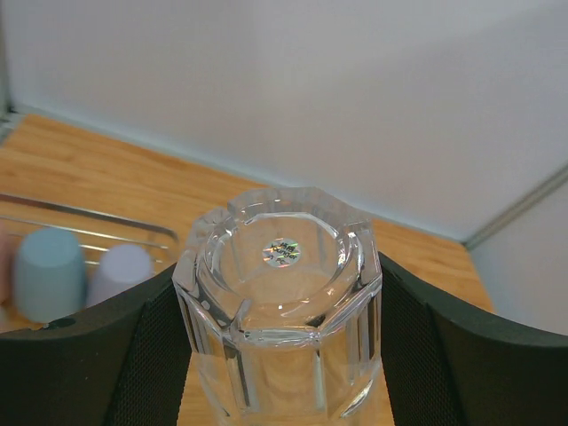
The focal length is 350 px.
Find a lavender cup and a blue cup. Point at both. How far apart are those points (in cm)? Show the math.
Lavender cup: at (120, 271), depth ~ 37.4 cm
Blue cup: at (49, 271), depth ~ 35.0 cm
Offset in the image plane ~ 6.1 cm
Depth offset = 37.4 - 35.0 = 2.4 cm
Distance = sqrt(offset in the image plane**2 + depth offset**2) = sqrt(6.1**2 + 2.4**2) = 6.6 cm
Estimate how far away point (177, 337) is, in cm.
11.3
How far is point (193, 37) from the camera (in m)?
0.577
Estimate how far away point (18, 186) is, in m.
0.525
